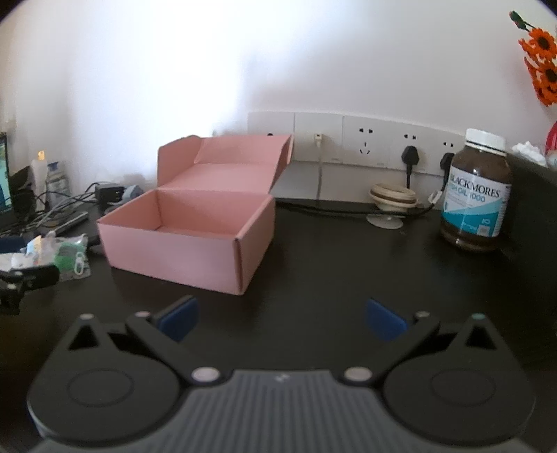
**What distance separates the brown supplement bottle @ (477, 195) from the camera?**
255 mm

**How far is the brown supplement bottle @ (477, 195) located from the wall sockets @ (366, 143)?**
225 mm

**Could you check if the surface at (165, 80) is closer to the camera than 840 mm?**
Yes

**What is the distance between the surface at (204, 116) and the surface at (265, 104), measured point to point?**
120 mm

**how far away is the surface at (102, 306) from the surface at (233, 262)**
139 mm

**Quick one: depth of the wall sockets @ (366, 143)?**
421 mm

